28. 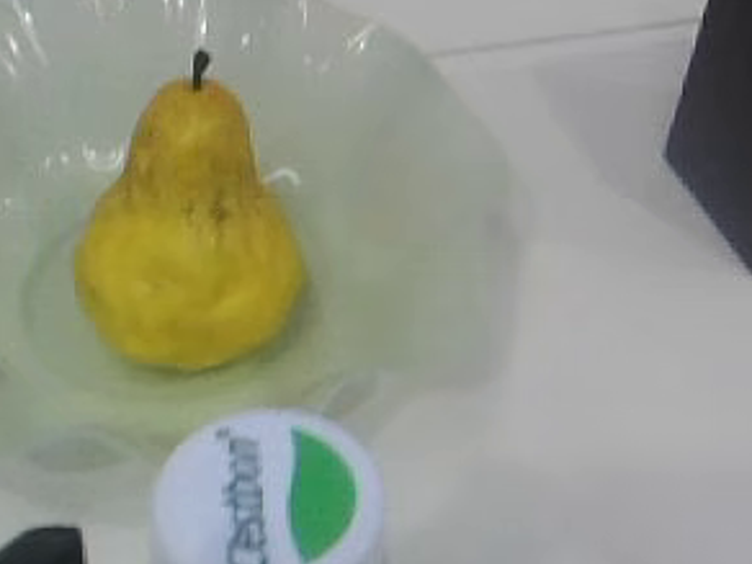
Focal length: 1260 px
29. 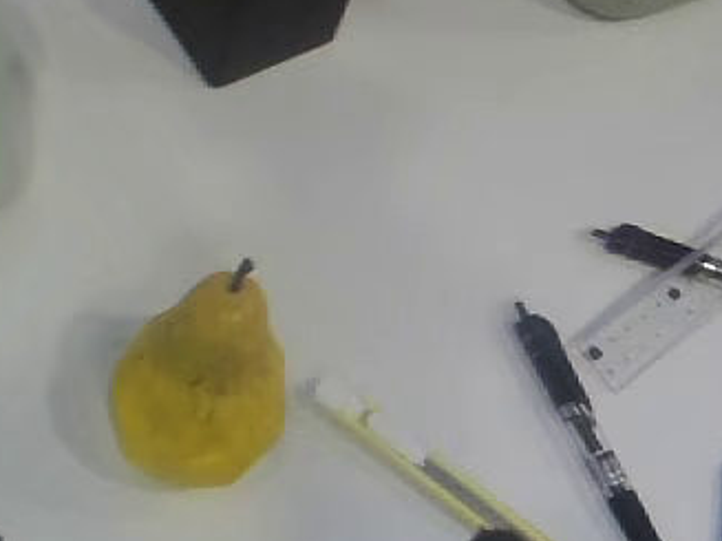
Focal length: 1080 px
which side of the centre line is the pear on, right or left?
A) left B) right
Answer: A
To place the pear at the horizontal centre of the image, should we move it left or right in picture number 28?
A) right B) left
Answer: A
